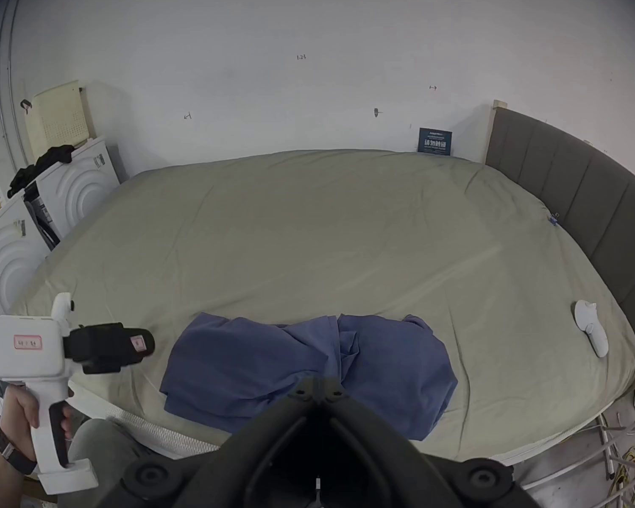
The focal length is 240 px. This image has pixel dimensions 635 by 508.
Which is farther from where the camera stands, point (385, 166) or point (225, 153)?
point (225, 153)

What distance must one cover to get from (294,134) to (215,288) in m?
0.963

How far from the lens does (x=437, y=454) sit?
200mm

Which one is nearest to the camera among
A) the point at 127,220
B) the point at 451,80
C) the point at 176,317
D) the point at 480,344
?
the point at 480,344

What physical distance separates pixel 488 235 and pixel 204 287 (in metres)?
0.647

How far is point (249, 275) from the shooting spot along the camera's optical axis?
445mm

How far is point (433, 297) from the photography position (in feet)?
1.248

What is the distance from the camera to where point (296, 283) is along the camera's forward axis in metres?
0.423

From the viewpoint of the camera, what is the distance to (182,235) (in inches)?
22.68

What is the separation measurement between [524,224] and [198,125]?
1488mm

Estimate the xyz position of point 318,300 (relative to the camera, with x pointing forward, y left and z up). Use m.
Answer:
(0.390, -0.002, -0.077)

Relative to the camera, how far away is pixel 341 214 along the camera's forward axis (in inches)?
23.24

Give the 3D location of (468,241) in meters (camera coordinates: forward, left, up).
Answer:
(0.483, -0.344, 0.035)

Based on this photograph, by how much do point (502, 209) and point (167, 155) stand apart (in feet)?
5.423

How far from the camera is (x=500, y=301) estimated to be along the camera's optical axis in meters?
0.354

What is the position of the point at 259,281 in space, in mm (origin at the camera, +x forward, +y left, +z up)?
(431, 107, -50)

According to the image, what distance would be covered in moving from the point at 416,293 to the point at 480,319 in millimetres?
123

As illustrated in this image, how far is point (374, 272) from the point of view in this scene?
0.432 metres

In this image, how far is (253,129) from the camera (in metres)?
1.110

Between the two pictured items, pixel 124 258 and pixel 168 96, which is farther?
pixel 168 96

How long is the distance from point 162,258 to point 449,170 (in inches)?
39.76

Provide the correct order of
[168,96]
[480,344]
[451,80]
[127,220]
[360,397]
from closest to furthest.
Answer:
[360,397]
[480,344]
[127,220]
[451,80]
[168,96]

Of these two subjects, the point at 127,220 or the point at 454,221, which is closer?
the point at 454,221
